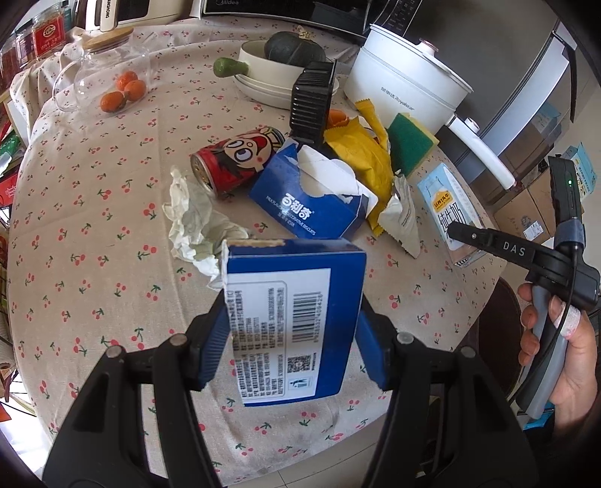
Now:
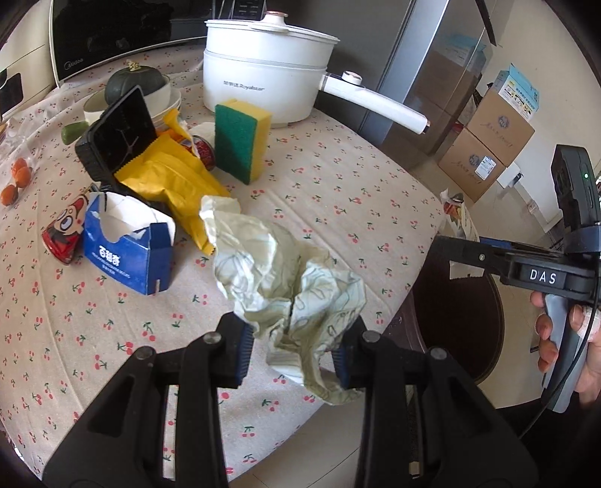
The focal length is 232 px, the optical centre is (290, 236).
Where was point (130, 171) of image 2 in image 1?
[336, 137]
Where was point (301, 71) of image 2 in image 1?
[442, 106]
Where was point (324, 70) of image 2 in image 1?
[454, 110]
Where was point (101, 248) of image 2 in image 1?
[288, 196]
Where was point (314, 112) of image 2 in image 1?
hidden
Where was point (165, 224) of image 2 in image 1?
[367, 199]
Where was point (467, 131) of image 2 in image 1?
[528, 193]
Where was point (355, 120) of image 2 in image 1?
[453, 157]
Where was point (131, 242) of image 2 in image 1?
[339, 203]
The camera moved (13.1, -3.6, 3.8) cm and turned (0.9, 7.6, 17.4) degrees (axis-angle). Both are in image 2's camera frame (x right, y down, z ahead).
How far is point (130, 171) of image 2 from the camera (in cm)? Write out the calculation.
Same point in image 1: (336, 137)
Lens distortion: too large to triangulate
Depth ≈ 16.6 cm
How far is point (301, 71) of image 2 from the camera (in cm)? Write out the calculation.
Same point in image 1: (442, 106)
Lens distortion: too large to triangulate
Depth ≈ 28.2 cm
